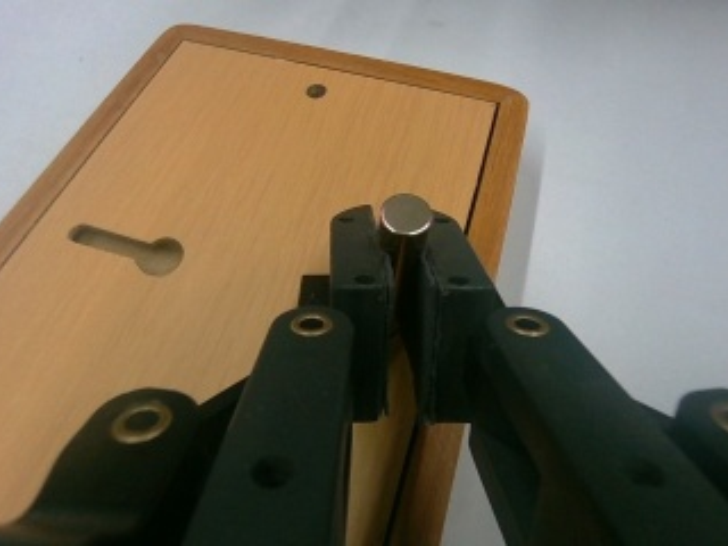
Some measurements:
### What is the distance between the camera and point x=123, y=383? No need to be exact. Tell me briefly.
Looks like 102 millimetres.

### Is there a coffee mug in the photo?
No, there is no coffee mug in view.

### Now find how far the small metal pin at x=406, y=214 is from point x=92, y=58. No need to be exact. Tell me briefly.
Close to 168 millimetres.

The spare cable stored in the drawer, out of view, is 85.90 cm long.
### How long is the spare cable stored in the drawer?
85.90 cm

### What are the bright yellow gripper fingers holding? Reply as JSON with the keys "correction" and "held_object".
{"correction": "The gripper fingers are black, not bright yellow.", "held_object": "a small shiny metal cylinder"}

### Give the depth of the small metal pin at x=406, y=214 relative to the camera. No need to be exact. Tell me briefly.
Approximately 95 millimetres.

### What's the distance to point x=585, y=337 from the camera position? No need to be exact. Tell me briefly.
129 millimetres or so.

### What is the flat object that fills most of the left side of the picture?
It is a wooden board or panel with a raised border and rounded corners.

